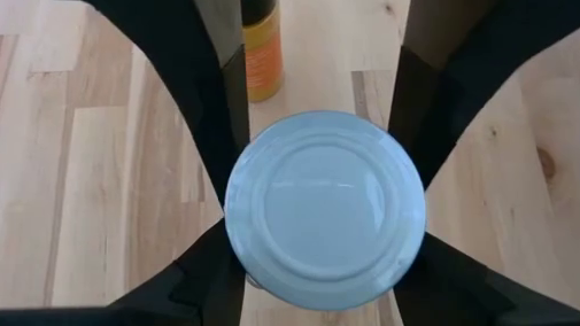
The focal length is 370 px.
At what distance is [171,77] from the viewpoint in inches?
3.42

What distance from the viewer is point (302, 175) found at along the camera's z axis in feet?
0.278

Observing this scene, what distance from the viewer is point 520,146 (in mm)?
282

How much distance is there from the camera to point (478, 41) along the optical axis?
7.8cm

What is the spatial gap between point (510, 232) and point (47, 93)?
0.372 metres

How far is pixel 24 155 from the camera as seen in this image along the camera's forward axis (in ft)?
0.929

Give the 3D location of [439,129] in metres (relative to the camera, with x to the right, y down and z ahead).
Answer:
(0.037, -0.008, 0.094)

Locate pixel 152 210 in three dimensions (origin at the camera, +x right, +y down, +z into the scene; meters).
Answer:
(-0.101, 0.035, 0.269)

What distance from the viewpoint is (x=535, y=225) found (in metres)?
0.264

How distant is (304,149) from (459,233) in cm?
21.8

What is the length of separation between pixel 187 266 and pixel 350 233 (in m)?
0.035

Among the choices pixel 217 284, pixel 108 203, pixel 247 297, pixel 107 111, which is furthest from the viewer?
pixel 107 111

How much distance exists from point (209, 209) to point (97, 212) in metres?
0.083

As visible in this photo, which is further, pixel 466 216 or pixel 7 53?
pixel 7 53

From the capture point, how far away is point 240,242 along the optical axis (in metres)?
0.082

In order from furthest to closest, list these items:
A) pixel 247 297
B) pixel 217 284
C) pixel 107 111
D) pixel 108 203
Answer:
pixel 107 111 → pixel 108 203 → pixel 247 297 → pixel 217 284

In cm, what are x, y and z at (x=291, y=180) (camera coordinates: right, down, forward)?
(0.0, 0.4, 8.4)

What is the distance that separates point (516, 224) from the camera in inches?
10.40

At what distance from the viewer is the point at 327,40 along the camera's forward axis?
312mm

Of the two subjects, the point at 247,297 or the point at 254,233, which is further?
the point at 247,297

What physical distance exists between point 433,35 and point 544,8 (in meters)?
0.028

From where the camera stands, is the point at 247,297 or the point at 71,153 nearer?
the point at 247,297

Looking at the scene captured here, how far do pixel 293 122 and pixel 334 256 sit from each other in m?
0.032
